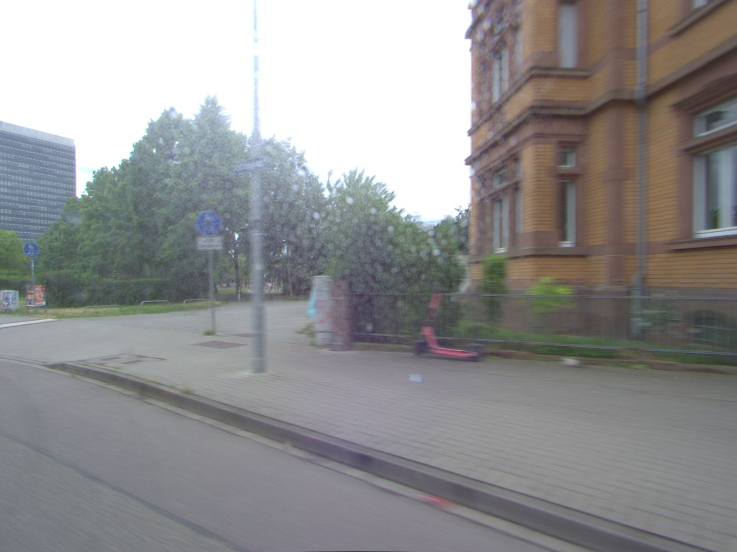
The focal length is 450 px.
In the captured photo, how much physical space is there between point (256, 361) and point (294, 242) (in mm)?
24679

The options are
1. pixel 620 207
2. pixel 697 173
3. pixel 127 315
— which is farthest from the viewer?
pixel 127 315

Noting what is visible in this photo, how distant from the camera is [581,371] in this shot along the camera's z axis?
6.42 metres

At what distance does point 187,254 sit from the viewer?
25.8 meters

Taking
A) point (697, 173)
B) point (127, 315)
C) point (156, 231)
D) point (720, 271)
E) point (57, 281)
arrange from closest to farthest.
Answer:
1. point (720, 271)
2. point (697, 173)
3. point (127, 315)
4. point (57, 281)
5. point (156, 231)

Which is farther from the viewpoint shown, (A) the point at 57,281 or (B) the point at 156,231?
(B) the point at 156,231

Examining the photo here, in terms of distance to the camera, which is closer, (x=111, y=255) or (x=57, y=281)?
(x=57, y=281)

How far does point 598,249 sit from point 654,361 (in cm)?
333

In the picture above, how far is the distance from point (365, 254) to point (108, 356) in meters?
5.23

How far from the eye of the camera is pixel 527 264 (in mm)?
10198

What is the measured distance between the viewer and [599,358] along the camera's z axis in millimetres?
6903

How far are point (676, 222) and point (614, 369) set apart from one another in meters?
3.45

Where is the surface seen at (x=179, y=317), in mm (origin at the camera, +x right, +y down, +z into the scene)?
(-7373, 1549, 17418)

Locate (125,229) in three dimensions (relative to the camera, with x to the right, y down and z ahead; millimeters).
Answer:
(-15731, -2887, 28826)

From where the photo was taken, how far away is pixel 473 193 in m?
13.7

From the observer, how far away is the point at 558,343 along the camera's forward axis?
7.82 metres

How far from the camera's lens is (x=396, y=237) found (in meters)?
8.23

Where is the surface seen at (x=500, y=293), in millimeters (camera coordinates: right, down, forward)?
(2236, 282, 7736)

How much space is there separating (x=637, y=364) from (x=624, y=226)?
11.7 ft

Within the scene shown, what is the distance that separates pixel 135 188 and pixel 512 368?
28183mm

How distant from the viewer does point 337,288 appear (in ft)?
27.9

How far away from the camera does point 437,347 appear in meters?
7.39

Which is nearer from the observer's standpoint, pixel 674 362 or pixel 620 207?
pixel 674 362
